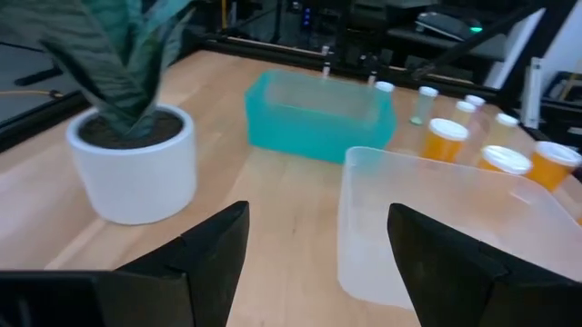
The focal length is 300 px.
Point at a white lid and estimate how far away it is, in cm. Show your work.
Position in the image: (451, 131)
Endpoints: (429, 123), (467, 136)
Size in pixels = sqrt((467 - 429)**2 + (136 - 123)**2) = 40 px
Physical size ~ 4.7 cm
Depth = focal length * physical size / size in pixels = 300 * 4.7 / 40 = 35.2 cm
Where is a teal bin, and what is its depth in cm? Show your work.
Position in the image: (316, 116)
Endpoints: (245, 105), (394, 131)
Size in pixels = sqrt((394 - 245)**2 + (131 - 105)**2) = 151 px
Physical size ~ 18.2 cm
Depth = focal length * physical size / size in pixels = 300 * 18.2 / 151 = 36.2 cm
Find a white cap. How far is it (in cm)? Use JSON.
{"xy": [558, 153], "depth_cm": 34.8}
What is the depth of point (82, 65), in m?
0.190
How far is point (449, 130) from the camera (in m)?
0.361
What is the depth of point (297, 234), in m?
0.282
